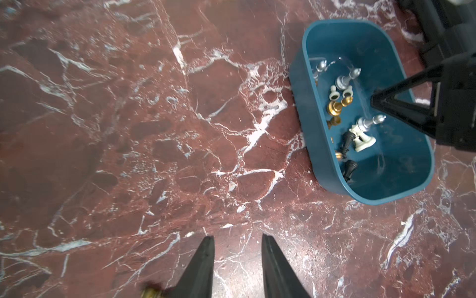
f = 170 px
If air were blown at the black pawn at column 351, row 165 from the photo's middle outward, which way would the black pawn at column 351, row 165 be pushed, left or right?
Right
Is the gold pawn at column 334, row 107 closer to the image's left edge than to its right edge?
No
